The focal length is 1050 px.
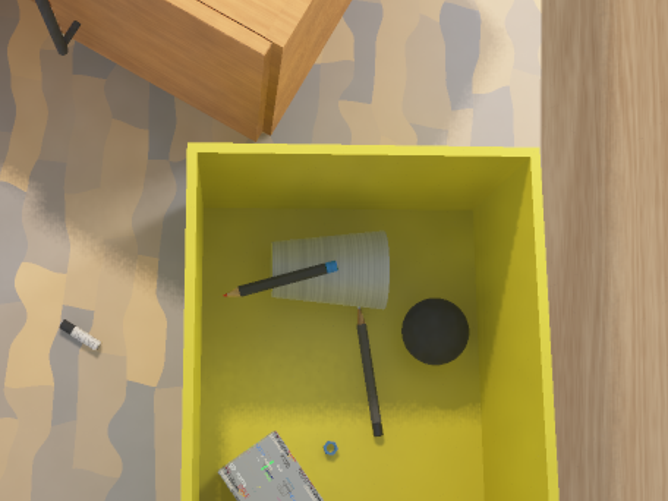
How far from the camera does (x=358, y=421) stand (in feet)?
3.48

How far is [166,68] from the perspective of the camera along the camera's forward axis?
40.22 inches

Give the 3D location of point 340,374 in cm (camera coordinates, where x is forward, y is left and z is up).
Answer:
(106.7, -0.7, -12.5)

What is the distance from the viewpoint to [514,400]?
94.8cm

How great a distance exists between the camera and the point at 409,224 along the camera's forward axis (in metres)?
1.10

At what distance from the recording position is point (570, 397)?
173.9cm

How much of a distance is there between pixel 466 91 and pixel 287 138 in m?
0.20

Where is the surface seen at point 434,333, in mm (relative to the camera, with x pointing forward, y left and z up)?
(1018, -97, -80)

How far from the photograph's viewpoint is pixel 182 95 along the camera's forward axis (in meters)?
1.08

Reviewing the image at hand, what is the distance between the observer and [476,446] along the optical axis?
1.07 metres

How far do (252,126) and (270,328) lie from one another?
206 mm

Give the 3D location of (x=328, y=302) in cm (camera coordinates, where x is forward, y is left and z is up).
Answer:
(103.5, 0.5, -5.1)

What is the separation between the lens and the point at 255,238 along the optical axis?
3.551 feet

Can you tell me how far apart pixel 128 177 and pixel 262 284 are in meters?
0.20

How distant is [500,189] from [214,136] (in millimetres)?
308

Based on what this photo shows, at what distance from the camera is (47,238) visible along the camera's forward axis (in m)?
1.06
